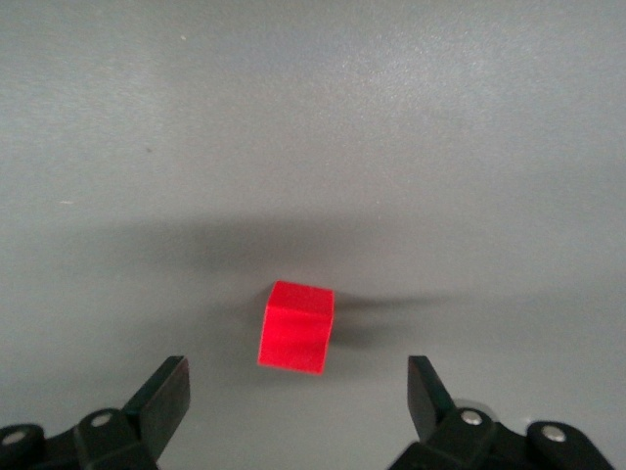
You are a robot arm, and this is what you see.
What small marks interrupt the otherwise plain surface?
There are a few tiny specks scattered on it.
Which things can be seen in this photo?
A red block, a plain grey surface and the two black fingers of a gripper are in view.
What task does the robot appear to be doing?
It appears to be getting ready to pick something up from the surface with its gripper.
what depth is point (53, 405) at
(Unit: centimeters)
25.3 cm.
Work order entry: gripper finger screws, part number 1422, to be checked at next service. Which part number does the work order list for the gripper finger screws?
The work order lists part number 1422.
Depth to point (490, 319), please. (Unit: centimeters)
22.9 cm.
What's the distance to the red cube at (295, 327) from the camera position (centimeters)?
19.5 cm.
